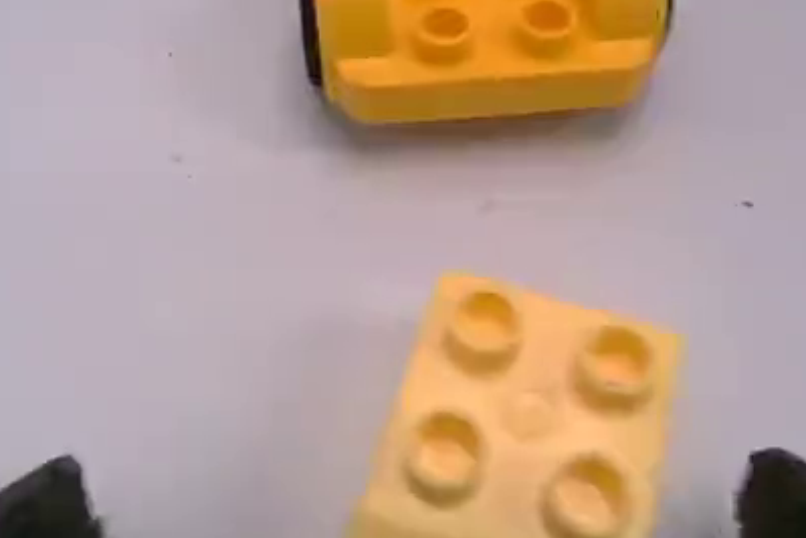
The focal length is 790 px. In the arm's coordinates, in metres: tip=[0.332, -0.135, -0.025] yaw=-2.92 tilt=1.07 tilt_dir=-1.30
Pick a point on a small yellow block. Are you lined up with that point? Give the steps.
Small yellow block: pixel (514, 498)
Spot straight below the gripper: (419, 498)
Gap right in the picture ≈ 0.011 m
Gap up in the picture ≈ -0.005 m
Picture right, in the arm's axes = (cos(yaw), sin(yaw)) = (cos(-2.92), sin(-2.92)) = (-0.976, -0.220)
Picture up, in the arm's axes = (-sin(yaw), cos(yaw)) = (0.220, -0.976)
Move = gap right * picture right + gap up * picture up = 0.011 * (-0.976, -0.220) + (-0.005) * (0.220, -0.976) = (-0.012, 0.002) m
Goal = tip + move = (0.332, -0.135) + (-0.012, 0.002) = (0.320, -0.133) m
Length of the move = sqrt((-0.012)^2 + 0.002^2) = 0.012 m
Lined up (within 0.02 m)? 0.012 < 0.02, so yes
